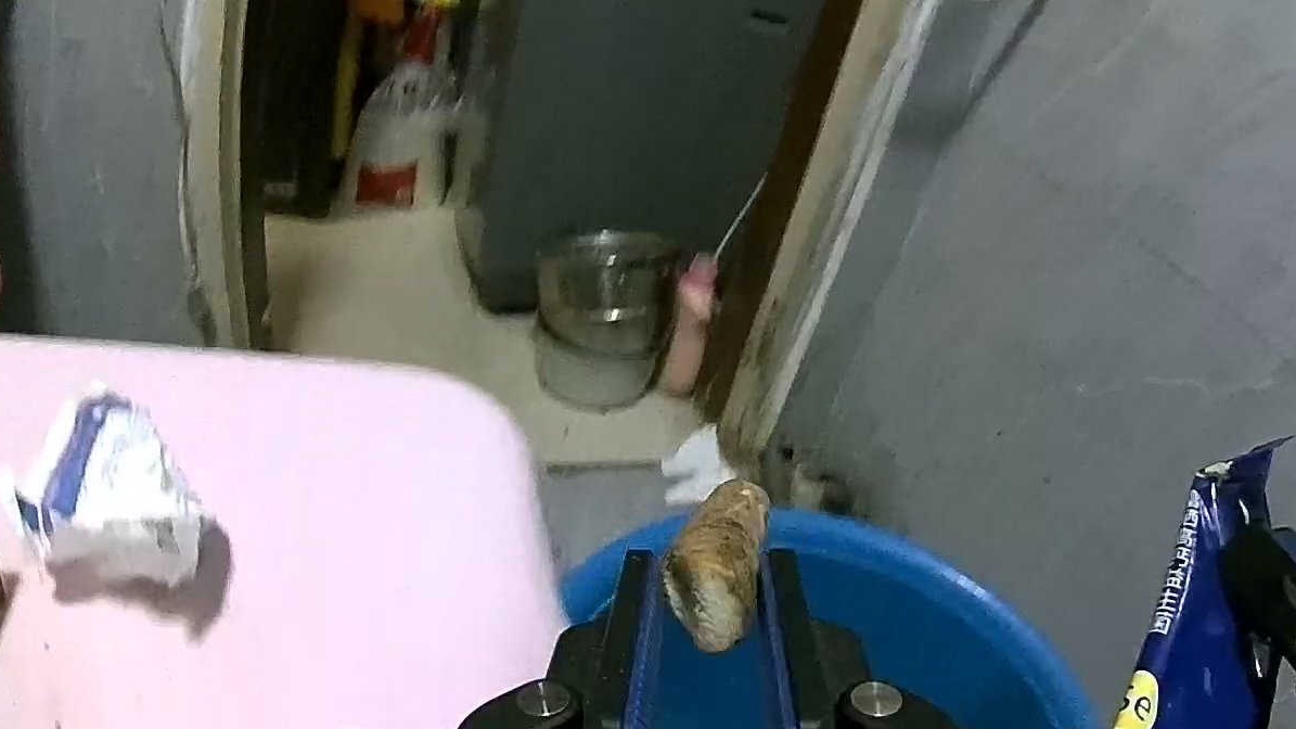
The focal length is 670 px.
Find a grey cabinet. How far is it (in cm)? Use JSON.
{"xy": [654, 50], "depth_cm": 92.8}
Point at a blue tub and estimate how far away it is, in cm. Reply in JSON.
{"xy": [927, 602], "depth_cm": 32.5}
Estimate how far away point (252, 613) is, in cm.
13.9
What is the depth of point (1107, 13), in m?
0.502
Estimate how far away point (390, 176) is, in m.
1.351
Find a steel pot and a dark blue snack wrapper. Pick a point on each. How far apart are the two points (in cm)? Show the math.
Steel pot: pixel (607, 289), depth ≈ 92.5 cm
Dark blue snack wrapper: pixel (1185, 667), depth ≈ 11.5 cm
Difference in the image plane ≈ 33.0 cm
Depth difference = 92.5 - 11.5 = 81.0 cm
Distance = √(difference in the image plane² + depth difference²) = √(33.0² + 81.0²) = 87.5 cm
